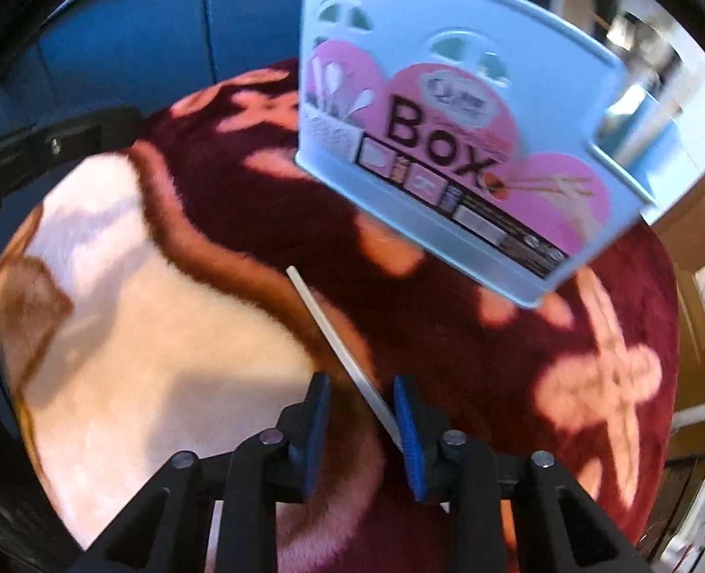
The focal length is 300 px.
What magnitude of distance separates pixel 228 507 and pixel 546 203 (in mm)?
152

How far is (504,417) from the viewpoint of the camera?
12.2 cm

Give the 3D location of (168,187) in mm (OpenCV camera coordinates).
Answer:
(-122, -68, 164)

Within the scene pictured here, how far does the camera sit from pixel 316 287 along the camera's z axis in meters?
0.14

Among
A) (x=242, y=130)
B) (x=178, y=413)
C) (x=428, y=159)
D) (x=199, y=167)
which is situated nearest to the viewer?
(x=178, y=413)

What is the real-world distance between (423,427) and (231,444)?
7.9 centimetres

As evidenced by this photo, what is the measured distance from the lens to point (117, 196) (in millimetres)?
157

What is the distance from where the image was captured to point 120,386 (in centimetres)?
10.7

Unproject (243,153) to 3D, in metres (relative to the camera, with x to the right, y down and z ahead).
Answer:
(-0.078, -0.096, 0.188)

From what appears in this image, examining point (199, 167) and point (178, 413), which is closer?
point (178, 413)

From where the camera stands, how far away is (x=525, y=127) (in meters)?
0.09

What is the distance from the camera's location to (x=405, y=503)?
0.329 ft

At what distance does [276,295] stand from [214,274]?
3.6 cm

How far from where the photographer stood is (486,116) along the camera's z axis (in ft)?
0.31

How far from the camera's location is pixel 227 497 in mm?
51

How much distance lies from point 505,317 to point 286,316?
0.12m

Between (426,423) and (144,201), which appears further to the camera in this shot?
(144,201)

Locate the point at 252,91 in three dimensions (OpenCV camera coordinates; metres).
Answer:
(-0.100, -0.195, 0.240)

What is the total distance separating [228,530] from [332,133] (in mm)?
176

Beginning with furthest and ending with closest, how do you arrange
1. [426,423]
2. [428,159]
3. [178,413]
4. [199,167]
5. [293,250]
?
1. [199,167]
2. [293,250]
3. [428,159]
4. [178,413]
5. [426,423]

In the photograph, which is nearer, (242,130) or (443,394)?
(443,394)

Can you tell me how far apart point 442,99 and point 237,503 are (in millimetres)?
147

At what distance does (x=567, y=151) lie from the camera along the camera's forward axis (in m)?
0.08
